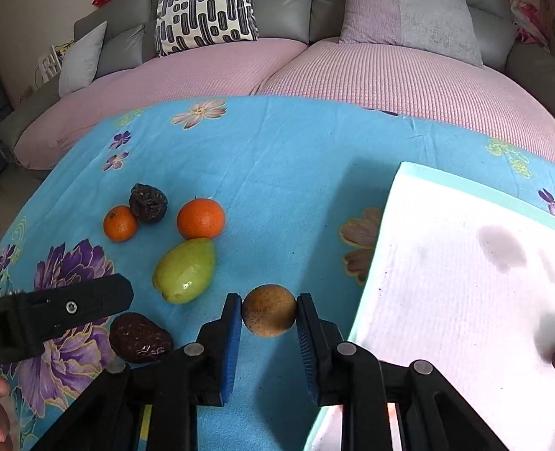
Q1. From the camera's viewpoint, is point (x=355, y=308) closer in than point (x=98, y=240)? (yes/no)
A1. Yes.

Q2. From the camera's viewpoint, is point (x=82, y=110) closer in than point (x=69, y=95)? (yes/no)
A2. Yes.

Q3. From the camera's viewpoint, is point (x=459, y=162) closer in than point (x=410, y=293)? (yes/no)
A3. No.

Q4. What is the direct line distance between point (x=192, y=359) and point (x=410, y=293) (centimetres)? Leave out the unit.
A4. 14

